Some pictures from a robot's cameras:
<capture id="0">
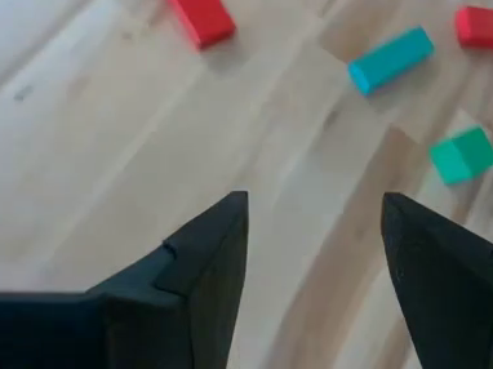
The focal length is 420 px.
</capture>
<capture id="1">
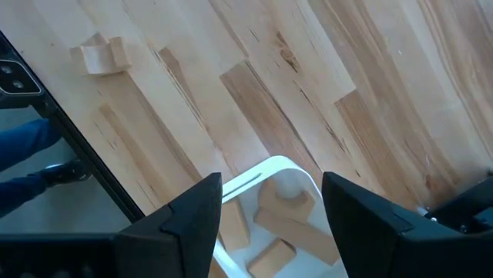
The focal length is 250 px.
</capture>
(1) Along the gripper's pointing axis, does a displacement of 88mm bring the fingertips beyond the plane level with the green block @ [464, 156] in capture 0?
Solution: No.
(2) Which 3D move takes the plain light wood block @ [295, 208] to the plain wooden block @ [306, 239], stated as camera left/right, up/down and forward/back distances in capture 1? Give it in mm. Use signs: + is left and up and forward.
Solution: -18, -45, 18
